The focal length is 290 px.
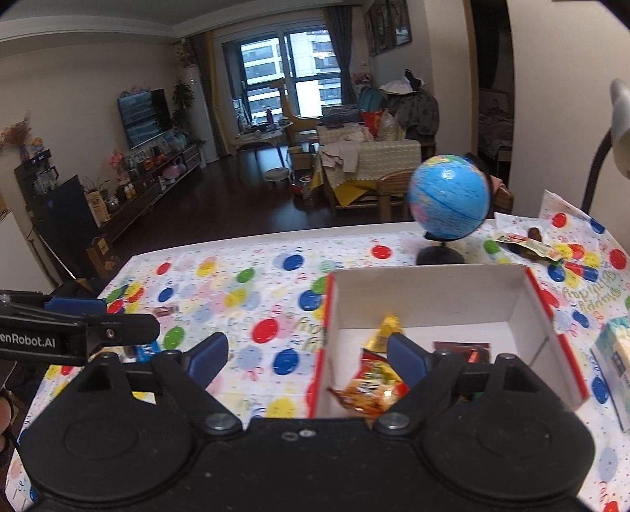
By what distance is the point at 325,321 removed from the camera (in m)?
0.312

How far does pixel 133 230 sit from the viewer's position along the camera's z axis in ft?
8.891

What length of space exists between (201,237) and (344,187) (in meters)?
1.232

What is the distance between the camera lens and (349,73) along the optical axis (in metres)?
3.838

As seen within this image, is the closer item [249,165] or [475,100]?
[475,100]

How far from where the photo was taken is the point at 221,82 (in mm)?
3953

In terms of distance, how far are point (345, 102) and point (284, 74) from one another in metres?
1.122

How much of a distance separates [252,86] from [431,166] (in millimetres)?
4843

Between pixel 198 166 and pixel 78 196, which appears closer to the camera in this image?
pixel 78 196

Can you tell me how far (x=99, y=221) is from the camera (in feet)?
6.976

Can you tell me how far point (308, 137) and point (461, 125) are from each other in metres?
2.957

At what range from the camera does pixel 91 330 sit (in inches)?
4.62

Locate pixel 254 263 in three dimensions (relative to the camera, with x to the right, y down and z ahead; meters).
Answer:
(-0.114, -0.011, 0.602)

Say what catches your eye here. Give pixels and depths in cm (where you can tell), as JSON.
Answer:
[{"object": "yellow triangular packet", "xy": [387, 329]}, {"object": "blue globe", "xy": [448, 203], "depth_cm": 38.3}, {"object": "orange-red snack bag", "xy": [371, 388], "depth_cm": 27.5}, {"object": "tissue pack", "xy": [616, 358]}]

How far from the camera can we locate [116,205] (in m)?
2.416

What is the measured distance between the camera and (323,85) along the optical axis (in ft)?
13.354

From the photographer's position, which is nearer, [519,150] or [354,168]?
[519,150]

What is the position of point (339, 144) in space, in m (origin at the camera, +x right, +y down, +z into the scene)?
(0.198, -0.832, 1.848)
